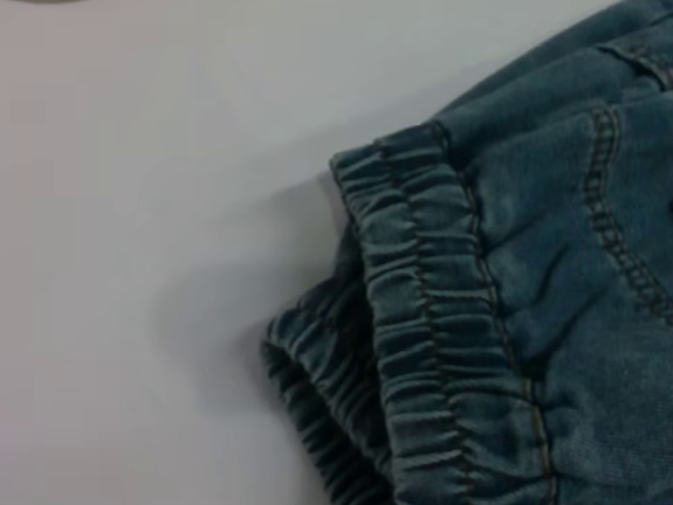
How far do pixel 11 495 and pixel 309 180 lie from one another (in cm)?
13.5

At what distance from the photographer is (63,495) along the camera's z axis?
0.656ft

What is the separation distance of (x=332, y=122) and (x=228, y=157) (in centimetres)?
4.1

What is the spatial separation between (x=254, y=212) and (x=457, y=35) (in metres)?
0.116

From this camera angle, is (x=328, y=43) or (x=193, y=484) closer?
(x=193, y=484)

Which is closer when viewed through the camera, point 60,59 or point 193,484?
point 193,484

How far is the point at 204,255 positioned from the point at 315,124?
0.067m

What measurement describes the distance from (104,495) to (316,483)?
59 mm

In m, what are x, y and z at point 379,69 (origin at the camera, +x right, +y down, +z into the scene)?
(0.017, -0.072, 0.281)

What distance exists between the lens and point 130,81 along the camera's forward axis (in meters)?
0.273

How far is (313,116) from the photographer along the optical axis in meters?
0.268

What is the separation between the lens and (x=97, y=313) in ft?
0.740

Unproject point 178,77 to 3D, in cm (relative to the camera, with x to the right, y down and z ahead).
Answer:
(-6.0, -6.7, 27.5)

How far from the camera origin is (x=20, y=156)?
0.254 m

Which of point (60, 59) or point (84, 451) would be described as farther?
point (60, 59)

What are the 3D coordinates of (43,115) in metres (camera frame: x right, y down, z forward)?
(-0.107, -0.050, 0.263)

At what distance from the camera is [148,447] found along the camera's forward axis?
20.7cm

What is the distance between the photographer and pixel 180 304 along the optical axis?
0.750 feet

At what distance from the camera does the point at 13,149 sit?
0.255 meters

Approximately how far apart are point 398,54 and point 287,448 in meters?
0.161

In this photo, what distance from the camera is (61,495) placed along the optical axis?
0.200m
